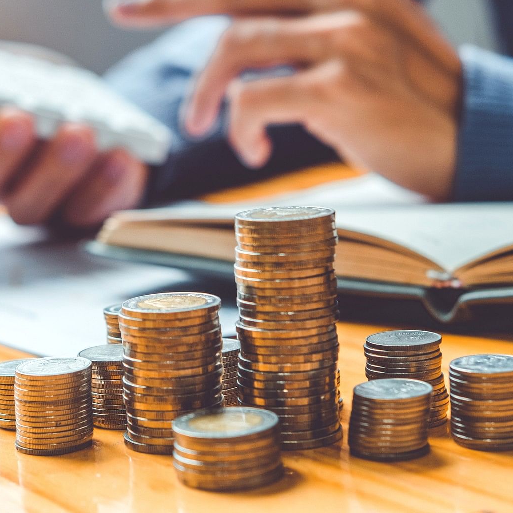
**I need the length of the silver coin at pixel 225,422.**
25mm.

**Estimate the distance from the camera to the silver coin at pixel 225,422.**
340mm.

